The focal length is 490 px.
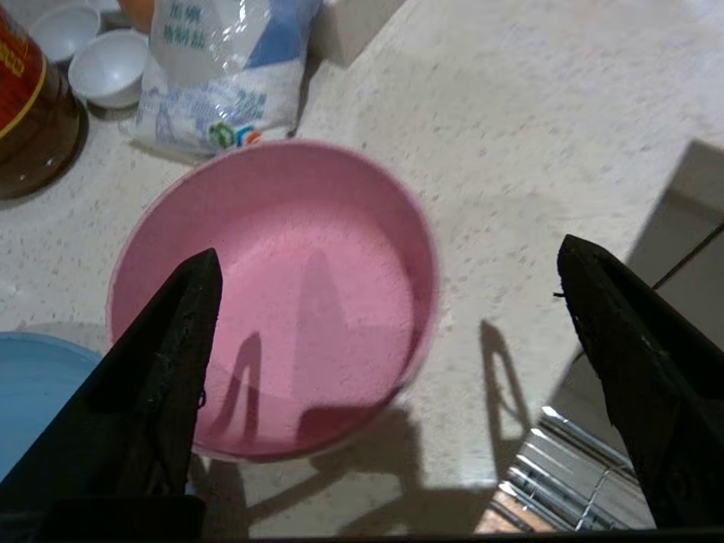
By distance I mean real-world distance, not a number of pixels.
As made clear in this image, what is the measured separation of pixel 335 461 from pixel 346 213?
0.11m

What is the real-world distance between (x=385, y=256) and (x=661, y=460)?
0.16m

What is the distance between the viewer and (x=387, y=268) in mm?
232

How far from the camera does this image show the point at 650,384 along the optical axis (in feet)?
0.27

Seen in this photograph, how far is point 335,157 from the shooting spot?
0.22 metres

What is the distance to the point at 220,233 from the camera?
0.23 m

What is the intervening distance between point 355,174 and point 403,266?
4.7 cm

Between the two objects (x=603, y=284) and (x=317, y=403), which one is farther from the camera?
(x=317, y=403)

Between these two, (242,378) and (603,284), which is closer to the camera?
(603,284)

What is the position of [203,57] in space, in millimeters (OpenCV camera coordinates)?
(-83, -112, 257)

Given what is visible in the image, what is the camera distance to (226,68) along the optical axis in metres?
0.26

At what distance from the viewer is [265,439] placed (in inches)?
7.88

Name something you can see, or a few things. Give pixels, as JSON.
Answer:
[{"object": "pink bowl", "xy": [296, 301]}]

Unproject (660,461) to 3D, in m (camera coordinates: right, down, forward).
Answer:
(0.050, 0.032, 0.081)

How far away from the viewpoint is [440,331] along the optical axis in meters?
0.22

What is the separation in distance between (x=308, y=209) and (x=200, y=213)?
0.166 ft

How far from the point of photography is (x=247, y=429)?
0.677 ft
